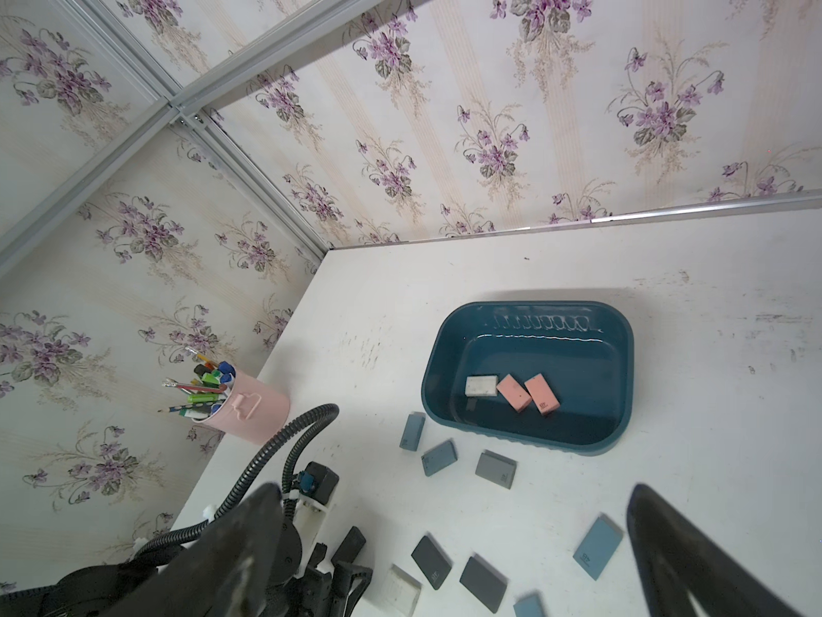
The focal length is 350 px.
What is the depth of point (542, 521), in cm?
37.0
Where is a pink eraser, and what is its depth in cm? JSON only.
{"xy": [538, 388], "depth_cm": 43.7}
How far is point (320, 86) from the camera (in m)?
0.564
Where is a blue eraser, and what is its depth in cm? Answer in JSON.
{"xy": [593, 554], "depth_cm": 33.1}
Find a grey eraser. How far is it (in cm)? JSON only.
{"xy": [497, 468], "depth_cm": 41.1}
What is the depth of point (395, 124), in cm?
57.8
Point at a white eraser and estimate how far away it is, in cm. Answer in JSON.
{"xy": [480, 384], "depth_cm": 47.6}
